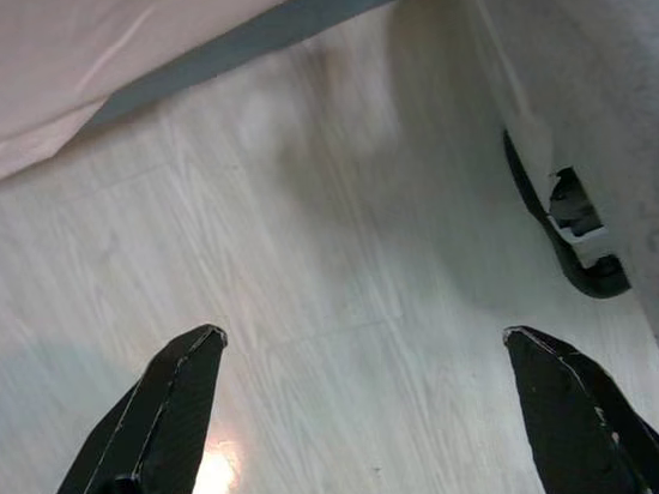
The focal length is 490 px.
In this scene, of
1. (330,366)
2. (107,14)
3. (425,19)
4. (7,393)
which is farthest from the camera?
(7,393)

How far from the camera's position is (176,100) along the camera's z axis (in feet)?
1.62

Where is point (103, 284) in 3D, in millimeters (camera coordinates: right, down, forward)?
(-271, 45, 586)

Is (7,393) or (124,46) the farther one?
(7,393)

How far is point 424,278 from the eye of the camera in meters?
0.50

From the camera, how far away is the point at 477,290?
49.0 centimetres

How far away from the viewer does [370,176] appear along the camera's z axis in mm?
480

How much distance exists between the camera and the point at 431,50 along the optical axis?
43.9 cm

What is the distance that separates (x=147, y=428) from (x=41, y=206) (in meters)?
0.60

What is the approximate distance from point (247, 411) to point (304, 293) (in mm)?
177

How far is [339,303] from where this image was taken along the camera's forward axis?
0.52 meters

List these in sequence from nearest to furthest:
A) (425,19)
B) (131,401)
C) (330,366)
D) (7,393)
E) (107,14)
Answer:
(131,401) → (107,14) → (425,19) → (330,366) → (7,393)

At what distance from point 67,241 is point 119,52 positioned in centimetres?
39.9

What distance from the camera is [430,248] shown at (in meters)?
0.49

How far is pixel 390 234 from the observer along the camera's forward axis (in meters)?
0.49

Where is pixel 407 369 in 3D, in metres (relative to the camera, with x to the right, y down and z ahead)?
(0.085, 0.134, 0.529)

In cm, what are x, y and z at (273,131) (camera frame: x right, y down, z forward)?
(-5.5, -11.4, 48.5)

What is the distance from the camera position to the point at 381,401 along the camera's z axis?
54.6 cm

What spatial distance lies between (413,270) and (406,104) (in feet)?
0.53

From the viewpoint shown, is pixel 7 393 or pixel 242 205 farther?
pixel 7 393

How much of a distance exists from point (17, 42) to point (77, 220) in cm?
39.4

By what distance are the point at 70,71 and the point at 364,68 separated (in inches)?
10.69
